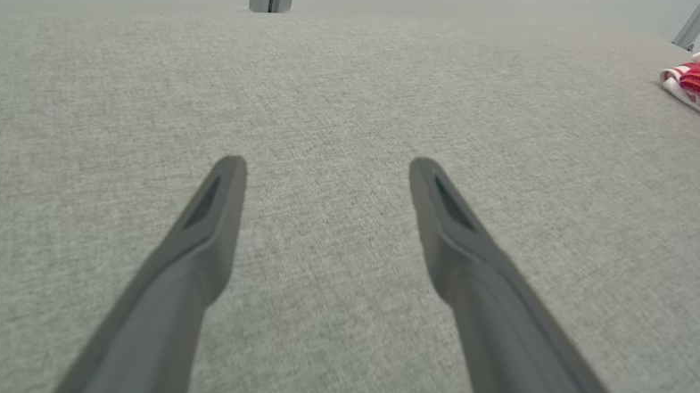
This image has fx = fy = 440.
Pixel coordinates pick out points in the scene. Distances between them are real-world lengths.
**Question:** how far is it point column 428, row 61 to point column 514, row 28
Answer in a sentence.
**Answer:** A string stretched from point column 428, row 61 to point column 514, row 28 would measure 13.8 centimetres.

**Question:** At what distance from the camera does point column 514, row 28 appear? Answer in a sentence.
**Answer:** Relative to the camera, point column 514, row 28 sits at a depth of 36.2 centimetres.

**Question:** Which one is more distant from the lens: point column 428, row 61 or point column 45, row 262? Answer in a sentence.
**Answer:** Of the pair point column 428, row 61 and point column 45, row 262, the one farther out is point column 428, row 61.

**Question:** From this vantage point, how far off is point column 16, row 65? Answer in a sentence.
**Answer:** The distance from the camera to point column 16, row 65 is 18.7 centimetres.

**Question:** How far apart are point column 16, row 65 and point column 45, row 262 in real space, point to point? Answer in a sentence.
**Answer:** Between point column 16, row 65 and point column 45, row 262, the distance is 12.0 centimetres.

**Question:** Distance of point column 569, row 318 relative to point column 268, row 238? Answer in a sentence.
**Answer:** The distance from point column 268, row 238 to point column 569, row 318 is 10.3 centimetres.

**Question:** Let me know the depth of point column 120, row 209. Answer in a sentence.
**Answer:** Point column 120, row 209 has a depth from the camera of 14.0 centimetres.

